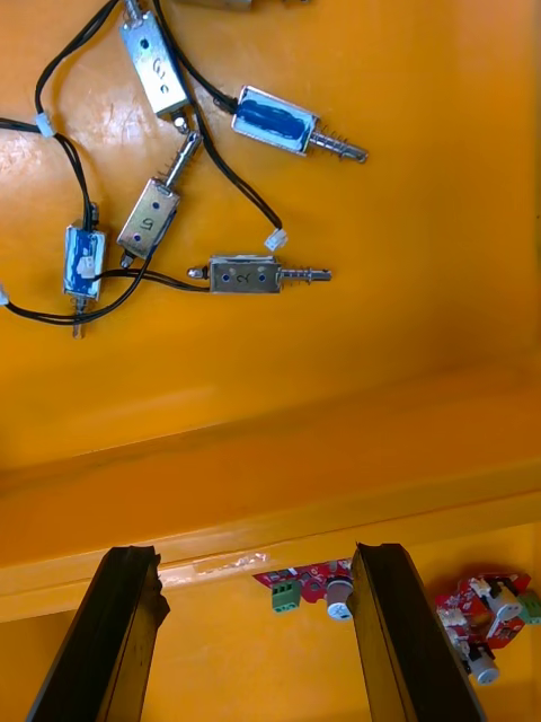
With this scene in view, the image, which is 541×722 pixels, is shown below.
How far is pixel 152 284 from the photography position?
0.657ft

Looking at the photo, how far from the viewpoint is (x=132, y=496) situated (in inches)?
7.84

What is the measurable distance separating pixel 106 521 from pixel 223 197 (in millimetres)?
147

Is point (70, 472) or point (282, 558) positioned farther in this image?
point (70, 472)

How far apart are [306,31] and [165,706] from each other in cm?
42.3

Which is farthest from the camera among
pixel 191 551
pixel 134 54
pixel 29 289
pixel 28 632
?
pixel 28 632

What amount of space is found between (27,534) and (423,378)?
0.198 m

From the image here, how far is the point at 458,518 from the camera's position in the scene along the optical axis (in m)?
0.174

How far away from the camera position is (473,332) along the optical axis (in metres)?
0.212

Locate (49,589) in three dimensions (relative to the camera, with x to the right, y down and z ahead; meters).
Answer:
(-0.089, 0.101, 0.185)

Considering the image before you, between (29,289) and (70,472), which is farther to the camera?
(70,472)

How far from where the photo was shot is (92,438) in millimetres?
232

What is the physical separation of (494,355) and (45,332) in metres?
0.217

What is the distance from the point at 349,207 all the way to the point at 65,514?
0.185 m

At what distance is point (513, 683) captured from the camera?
0.321 meters

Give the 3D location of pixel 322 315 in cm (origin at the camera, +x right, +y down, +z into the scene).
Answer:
(3.0, -1.6, 20.8)

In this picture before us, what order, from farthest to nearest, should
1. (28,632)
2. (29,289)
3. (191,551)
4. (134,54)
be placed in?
1. (28,632)
2. (29,289)
3. (191,551)
4. (134,54)

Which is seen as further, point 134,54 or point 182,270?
point 182,270

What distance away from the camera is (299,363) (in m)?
0.217

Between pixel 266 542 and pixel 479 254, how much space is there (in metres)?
0.155

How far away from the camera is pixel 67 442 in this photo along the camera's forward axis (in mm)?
233

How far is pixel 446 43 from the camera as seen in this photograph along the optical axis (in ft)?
0.544

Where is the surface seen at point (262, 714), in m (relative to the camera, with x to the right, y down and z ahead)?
(0.002, 0.274, 0.329)
